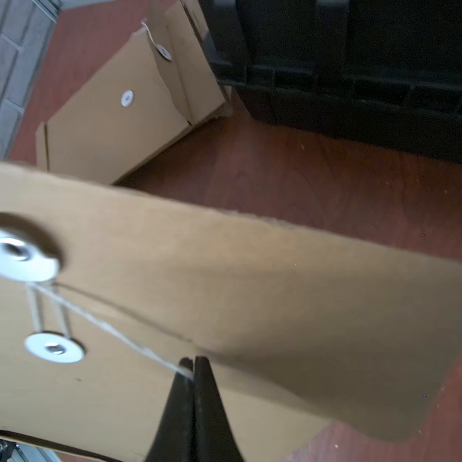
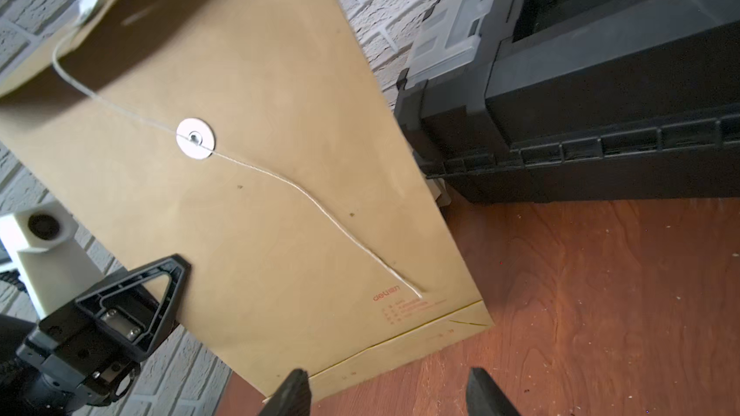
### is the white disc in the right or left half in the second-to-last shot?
Left

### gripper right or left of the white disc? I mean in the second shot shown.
Right

